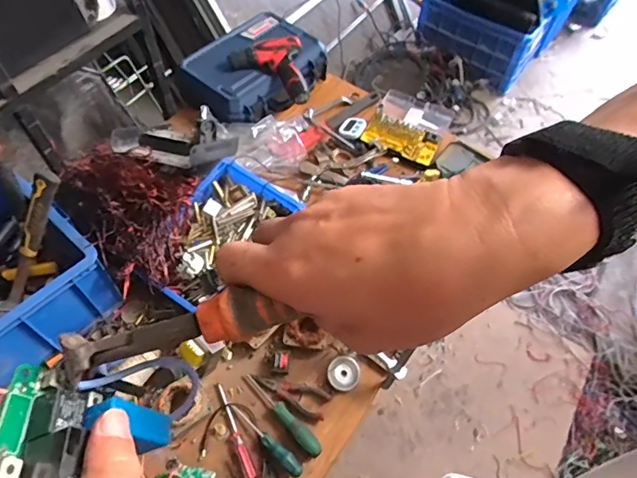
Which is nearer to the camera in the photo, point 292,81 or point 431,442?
point 292,81

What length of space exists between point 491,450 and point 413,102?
44.59 inches

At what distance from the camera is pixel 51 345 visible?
83.4 cm

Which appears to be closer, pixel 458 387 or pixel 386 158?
pixel 386 158

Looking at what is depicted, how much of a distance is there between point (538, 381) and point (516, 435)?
20.1 cm

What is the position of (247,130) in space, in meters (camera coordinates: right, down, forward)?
(-0.171, -0.265, 1.146)

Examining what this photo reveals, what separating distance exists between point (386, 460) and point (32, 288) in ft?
3.60

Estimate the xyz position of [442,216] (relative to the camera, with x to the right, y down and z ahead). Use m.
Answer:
(0.047, -0.009, 0.178)

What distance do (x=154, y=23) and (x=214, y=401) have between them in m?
1.76

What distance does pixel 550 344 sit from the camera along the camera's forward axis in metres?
1.76

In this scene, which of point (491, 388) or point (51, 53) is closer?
point (51, 53)

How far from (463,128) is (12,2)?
2.11 meters

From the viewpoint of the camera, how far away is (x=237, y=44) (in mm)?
1240

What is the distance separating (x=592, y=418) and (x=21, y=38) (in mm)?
2019

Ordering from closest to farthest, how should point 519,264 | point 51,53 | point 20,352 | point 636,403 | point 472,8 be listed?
point 519,264 → point 20,352 → point 51,53 → point 636,403 → point 472,8

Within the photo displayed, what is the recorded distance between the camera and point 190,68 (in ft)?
3.82

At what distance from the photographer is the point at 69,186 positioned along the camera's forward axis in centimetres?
86.2

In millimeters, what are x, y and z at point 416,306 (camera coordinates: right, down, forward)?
(37, 26, 177)

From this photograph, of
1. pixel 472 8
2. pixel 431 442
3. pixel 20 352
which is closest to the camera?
pixel 20 352

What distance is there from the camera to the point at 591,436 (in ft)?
5.20

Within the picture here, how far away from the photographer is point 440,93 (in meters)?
2.51

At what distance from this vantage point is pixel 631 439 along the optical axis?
158.4 cm

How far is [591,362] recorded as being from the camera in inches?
68.18
